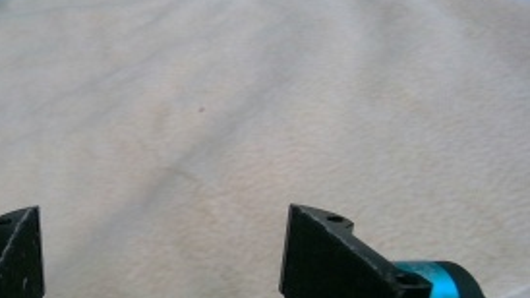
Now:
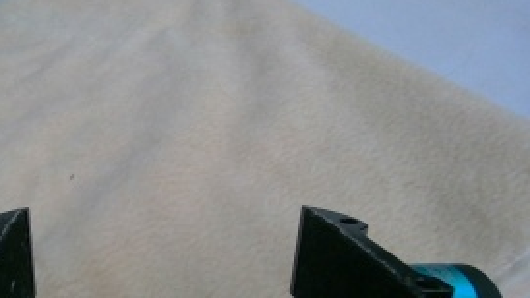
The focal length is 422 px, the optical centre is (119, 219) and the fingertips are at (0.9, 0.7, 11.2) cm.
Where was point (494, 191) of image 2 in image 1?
out of view
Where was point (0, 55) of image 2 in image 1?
[113, 6]
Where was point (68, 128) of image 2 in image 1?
[192, 70]
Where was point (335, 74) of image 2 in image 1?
[470, 22]
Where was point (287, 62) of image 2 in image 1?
[416, 11]
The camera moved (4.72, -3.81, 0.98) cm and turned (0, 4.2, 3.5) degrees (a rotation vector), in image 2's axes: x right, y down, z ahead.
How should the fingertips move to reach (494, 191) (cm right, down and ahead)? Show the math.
Match in image 1: out of view, so can't triangulate
Estimated depth: about 17.2 cm
Right of the camera: about 15.5 cm
Down from the camera: about -1.2 cm
Offset = (right, down, depth) - fingertips = (15.5, -1.2, 17.2) - (0.9, 0.7, 11.2) = (14.6, -1.9, 6.0) cm
Would the fingertips close on that exact spot? no
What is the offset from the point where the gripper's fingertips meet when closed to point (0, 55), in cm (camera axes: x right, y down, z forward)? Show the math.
Match in image 1: (113, 6)
Lens distortion: small
With the camera's turn undone = (113, 6) rotated by (0, -4.2, -3.5) degrees = (69, 7)
Parallax in x = 69 - 0 = 69 px
Pixels from centre = 69 - 119 = -50 px
Depth = (focal length * move right - pixels from centre * move ahead) / parallax = (422 * 4.72 - (-50) * 0.98) / 69 = (1991.84 - (-49)) / 69 = 2040.84 / 69 = 29.6 cm
Right of the camera = (x - centre x) * depth / focal length = (0 - 119) * 29.6 / 422 = -8.3 cm
Down from the camera = (y - centre y) * depth / focal length = (55 - 219) * 29.6 / 422 = -11.5 cm
Offset = (right, down, depth) - fingertips = (-8.3, -11.5, 29.6) - (0.9, 0.7, 11.2) = (-9.2, -12.2, 18.4) cm
Would the fingertips close on that exact spot? no
